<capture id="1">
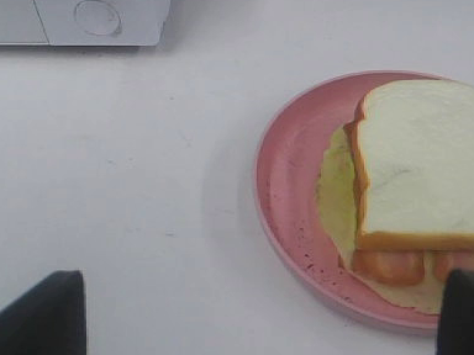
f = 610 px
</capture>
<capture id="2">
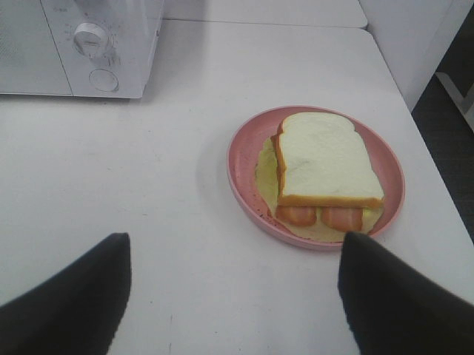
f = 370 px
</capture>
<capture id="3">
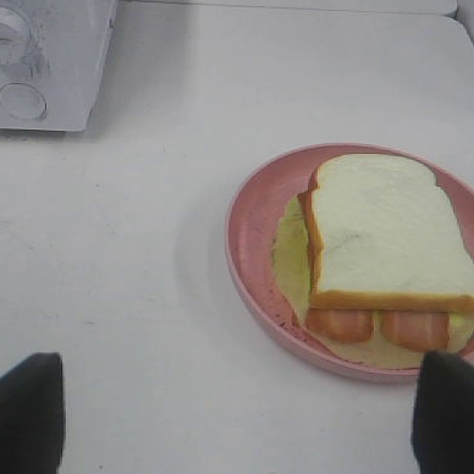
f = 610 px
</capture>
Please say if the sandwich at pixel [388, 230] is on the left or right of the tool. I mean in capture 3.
right
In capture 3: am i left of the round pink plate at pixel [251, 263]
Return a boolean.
true
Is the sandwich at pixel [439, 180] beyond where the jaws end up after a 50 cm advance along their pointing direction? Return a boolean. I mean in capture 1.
false
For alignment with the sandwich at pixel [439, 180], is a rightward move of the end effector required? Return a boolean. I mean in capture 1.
true
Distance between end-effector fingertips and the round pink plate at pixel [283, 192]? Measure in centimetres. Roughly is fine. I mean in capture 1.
around 31 cm
